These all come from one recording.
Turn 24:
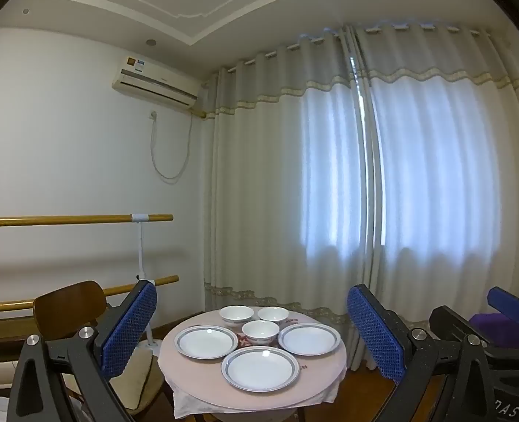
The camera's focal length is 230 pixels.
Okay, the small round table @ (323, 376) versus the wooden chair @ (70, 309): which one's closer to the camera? the small round table
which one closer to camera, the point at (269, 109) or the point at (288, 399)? the point at (288, 399)
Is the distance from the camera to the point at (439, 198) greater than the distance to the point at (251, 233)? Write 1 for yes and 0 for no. 0
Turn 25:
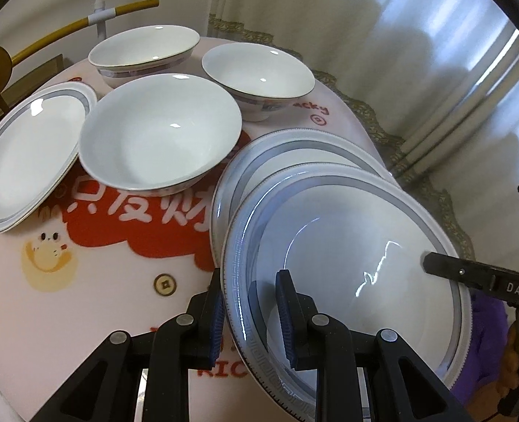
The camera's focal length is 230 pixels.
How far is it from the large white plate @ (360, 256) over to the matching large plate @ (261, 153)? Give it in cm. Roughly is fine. 11 cm
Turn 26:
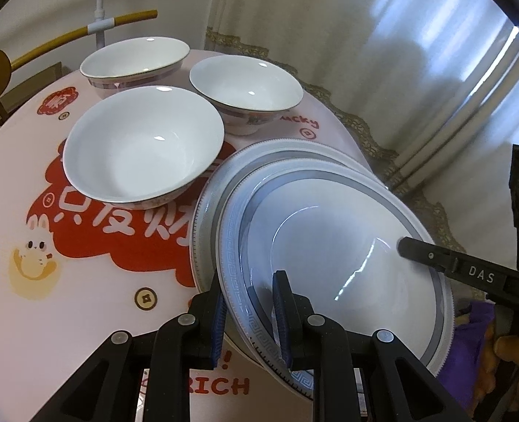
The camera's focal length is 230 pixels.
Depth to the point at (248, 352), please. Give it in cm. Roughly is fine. 9 cm
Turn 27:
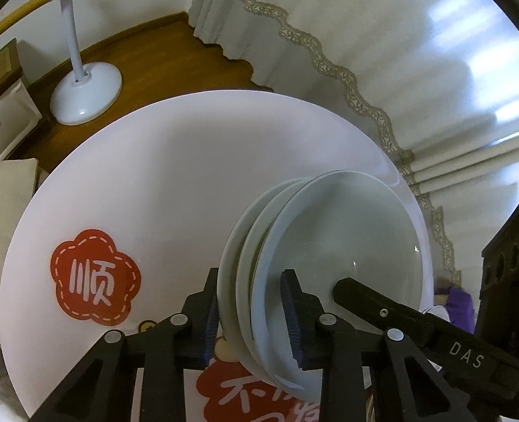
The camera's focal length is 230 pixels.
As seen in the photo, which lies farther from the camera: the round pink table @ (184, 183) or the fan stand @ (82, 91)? the fan stand
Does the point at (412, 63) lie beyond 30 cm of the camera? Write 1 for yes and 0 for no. 1
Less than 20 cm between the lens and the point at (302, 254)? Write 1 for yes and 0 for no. 1
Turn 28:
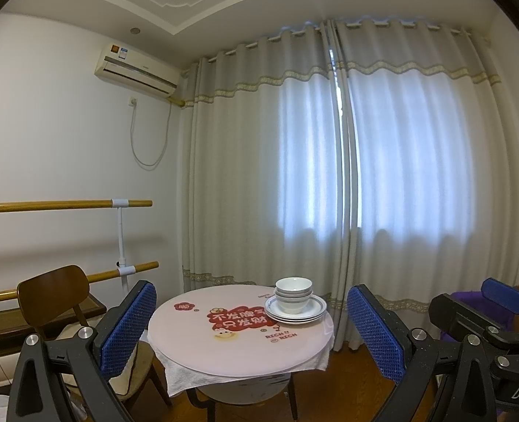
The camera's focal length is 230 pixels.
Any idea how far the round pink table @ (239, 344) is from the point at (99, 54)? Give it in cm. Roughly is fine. 220 cm
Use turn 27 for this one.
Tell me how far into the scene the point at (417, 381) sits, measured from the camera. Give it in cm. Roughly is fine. 5 cm
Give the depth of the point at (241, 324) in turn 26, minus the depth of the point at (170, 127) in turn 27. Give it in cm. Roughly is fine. -10 cm
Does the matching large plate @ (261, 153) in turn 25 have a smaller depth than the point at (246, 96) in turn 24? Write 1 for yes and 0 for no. 1
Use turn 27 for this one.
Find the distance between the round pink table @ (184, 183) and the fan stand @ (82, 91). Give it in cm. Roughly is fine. 98 cm
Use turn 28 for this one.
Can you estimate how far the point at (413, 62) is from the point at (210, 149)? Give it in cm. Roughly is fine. 176 cm
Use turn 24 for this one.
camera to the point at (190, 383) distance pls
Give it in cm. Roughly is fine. 44 cm
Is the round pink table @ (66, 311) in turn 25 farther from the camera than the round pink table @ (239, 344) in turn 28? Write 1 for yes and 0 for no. 0
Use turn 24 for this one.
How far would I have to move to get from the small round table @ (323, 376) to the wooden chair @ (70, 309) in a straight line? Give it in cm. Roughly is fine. 106 cm
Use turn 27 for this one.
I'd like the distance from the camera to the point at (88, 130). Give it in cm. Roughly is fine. 75 cm
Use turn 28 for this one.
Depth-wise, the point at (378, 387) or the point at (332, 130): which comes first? the point at (378, 387)
